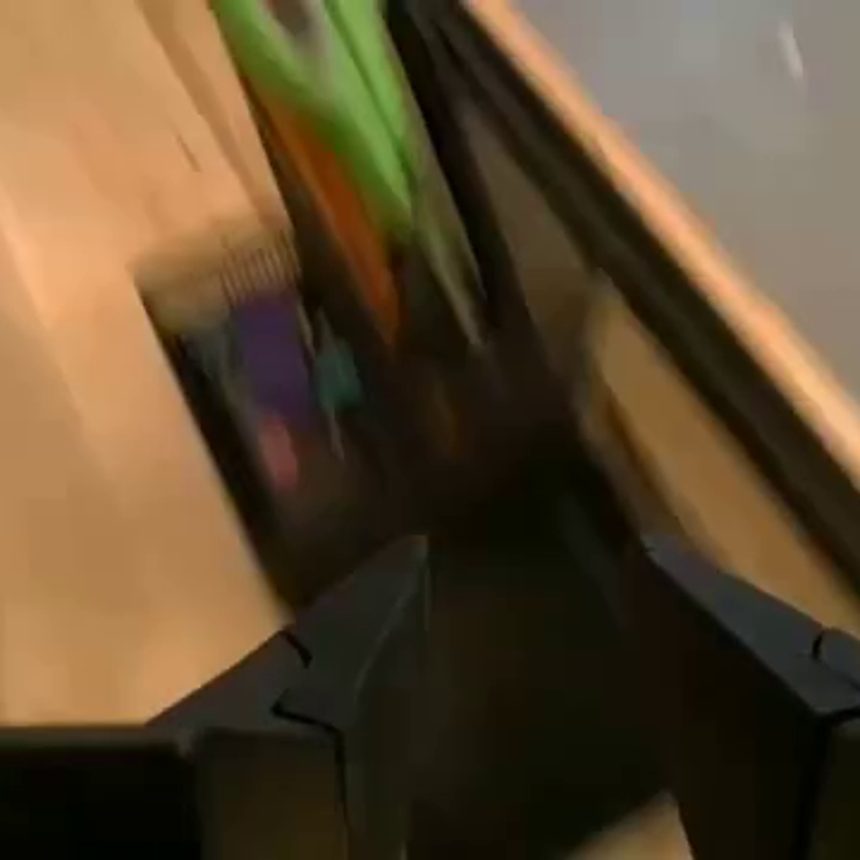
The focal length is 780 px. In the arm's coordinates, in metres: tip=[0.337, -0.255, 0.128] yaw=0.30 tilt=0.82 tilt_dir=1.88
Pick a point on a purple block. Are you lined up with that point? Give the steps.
Purple block: at (271, 359)
Spot straight below the gripper: (503, 698)
Gap right in the picture ≈ -0.080 m
Gap up in the picture ≈ 0.114 m
Picture right, in the arm's axes = (cos(yaw), sin(yaw)) = (cos(0.30), sin(0.30)) = (0.955, 0.296)
Picture up, in the arm's axes = (-sin(yaw), cos(yaw)) = (-0.296, 0.955)
Move = gap right · picture right + gap up · picture up = -0.080 · (0.955, 0.296) + 0.114 · (-0.296, 0.955) = (-0.110, 0.085) m
New position = tip + move = (0.337, -0.255) + (-0.110, 0.085) = (0.227, -0.170) m
Length of the move = √((-0.110)² + 0.085²) = 0.139 m
Lined up (within 0.02 m)? 0.139 ≥ 0.02, so no
